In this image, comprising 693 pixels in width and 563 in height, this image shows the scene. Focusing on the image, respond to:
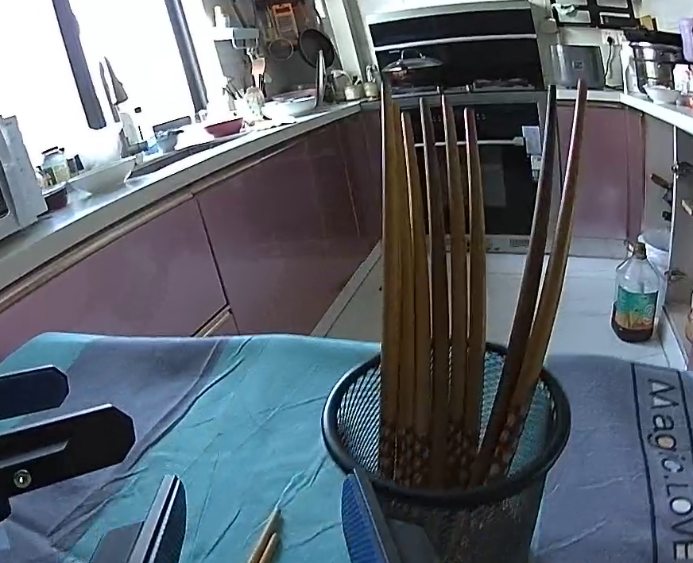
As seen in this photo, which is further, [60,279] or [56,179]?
[56,179]

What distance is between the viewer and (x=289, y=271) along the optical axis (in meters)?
1.583

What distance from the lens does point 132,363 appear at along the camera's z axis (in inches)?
16.13

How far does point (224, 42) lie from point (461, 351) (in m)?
2.429

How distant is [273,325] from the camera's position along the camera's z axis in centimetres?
147.7

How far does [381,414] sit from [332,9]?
287.1cm

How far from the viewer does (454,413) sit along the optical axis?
0.618ft

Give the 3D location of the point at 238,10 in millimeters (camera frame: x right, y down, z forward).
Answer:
(-495, -1473, 2282)

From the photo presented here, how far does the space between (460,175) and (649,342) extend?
1682mm

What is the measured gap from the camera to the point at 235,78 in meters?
2.259

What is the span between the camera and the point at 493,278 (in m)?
2.133

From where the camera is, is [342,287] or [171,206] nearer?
[171,206]

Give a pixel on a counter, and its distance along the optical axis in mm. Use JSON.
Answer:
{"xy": [79, 223], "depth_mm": 783}

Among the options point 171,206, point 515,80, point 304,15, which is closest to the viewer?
point 171,206

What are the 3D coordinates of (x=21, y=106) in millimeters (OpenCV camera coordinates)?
(-1039, -648, 1307)

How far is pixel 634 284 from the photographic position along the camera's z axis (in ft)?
4.877

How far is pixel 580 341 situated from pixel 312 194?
109.9cm

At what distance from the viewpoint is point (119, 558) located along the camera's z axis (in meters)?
0.075
